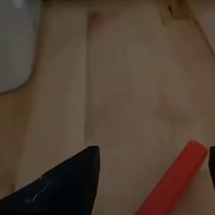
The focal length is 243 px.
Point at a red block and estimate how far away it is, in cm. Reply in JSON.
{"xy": [165, 194], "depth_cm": 14.1}
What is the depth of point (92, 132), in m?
0.191
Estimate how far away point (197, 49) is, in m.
0.265
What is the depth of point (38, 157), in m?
0.176
